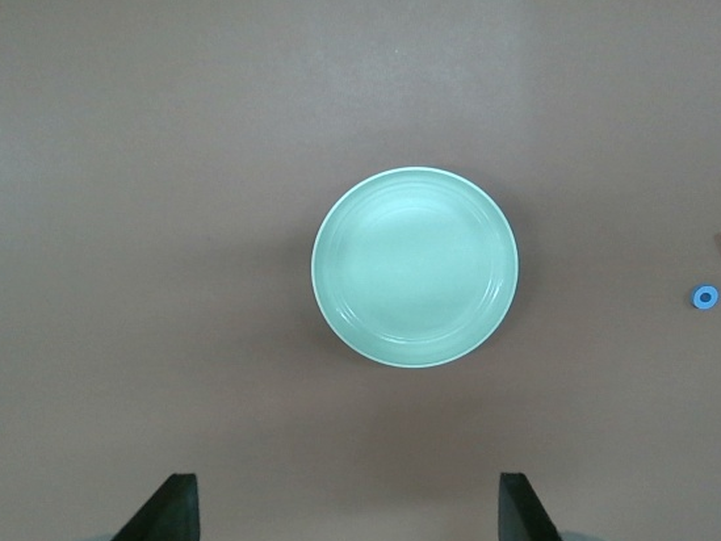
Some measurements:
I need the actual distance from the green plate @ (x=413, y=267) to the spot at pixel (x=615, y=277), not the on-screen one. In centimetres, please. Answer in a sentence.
It's about 20.6 centimeters.
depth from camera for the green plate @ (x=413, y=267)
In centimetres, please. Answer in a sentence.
The camera is 50.8 centimeters from the green plate @ (x=413, y=267).
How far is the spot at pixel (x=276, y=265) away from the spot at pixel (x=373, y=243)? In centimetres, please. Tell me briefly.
Just about 10.1 centimeters.
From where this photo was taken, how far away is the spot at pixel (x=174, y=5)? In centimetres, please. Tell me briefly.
Around 46.7 centimeters.
